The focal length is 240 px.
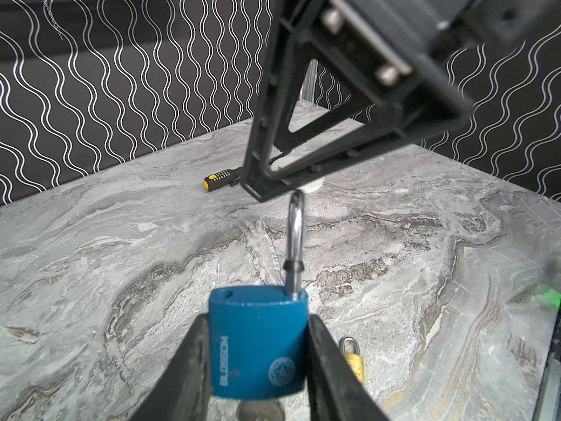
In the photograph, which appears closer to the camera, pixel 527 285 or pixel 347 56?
pixel 347 56

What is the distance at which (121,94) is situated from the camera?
488 millimetres

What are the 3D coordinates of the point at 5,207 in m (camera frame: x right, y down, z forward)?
(-0.522, -0.005, 0.403)

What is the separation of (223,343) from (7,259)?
1.551 ft

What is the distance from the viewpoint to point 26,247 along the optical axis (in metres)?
0.350

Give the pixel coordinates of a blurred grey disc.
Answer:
[260,409]

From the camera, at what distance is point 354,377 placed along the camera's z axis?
7.2cm

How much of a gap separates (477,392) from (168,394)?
34.3cm

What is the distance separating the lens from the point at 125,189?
0.457 meters

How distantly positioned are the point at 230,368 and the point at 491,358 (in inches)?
13.84

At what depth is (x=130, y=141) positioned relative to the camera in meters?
0.545

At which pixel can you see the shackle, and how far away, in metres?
[295,233], 0.094 metres

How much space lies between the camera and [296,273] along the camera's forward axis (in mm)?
91

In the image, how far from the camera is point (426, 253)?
0.398 meters

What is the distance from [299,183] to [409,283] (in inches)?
12.89

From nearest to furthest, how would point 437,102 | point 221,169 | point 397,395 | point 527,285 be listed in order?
point 437,102
point 397,395
point 527,285
point 221,169

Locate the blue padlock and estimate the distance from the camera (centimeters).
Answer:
(256, 349), 8.4 centimeters

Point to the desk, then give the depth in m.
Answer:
[75,254], 0.347 m

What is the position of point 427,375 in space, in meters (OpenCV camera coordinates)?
(0.159, 0.167, 0.282)

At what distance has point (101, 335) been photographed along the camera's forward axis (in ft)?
0.908
